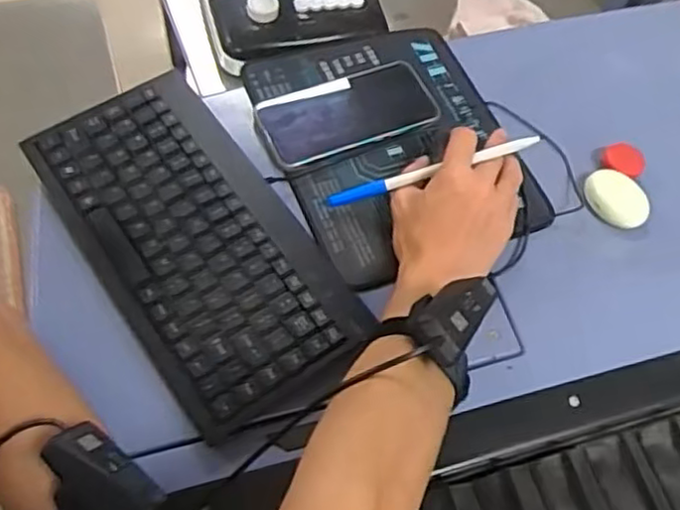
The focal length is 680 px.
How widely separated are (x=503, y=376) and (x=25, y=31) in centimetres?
80.3

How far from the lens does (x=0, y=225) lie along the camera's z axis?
2.690 feet

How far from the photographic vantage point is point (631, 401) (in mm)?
520

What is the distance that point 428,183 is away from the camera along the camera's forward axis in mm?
537

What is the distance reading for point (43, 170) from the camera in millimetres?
537

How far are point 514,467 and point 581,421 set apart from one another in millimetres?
65

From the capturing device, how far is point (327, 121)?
0.606m

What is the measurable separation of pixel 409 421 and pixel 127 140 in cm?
34.0

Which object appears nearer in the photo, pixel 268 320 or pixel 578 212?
pixel 268 320

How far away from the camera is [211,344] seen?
0.478 m

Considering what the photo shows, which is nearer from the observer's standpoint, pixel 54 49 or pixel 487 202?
pixel 487 202

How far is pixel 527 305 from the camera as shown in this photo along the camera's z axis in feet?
1.787

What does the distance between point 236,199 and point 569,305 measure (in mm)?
281

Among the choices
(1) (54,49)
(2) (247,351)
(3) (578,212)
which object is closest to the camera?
(2) (247,351)

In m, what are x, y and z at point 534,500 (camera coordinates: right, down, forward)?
(0.138, 0.174, 0.480)

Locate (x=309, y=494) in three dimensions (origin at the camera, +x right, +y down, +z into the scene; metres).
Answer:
(-0.014, 0.108, 0.305)

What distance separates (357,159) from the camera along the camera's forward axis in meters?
0.594

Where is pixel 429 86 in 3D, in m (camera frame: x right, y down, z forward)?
(0.084, -0.159, 0.641)

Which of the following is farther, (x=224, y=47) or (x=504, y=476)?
(x=224, y=47)

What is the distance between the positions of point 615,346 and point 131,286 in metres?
0.378

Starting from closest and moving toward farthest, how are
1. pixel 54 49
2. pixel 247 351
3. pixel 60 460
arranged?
pixel 60 460 < pixel 247 351 < pixel 54 49

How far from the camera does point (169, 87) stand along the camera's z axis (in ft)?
1.894

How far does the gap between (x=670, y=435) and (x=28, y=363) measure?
1.519 feet
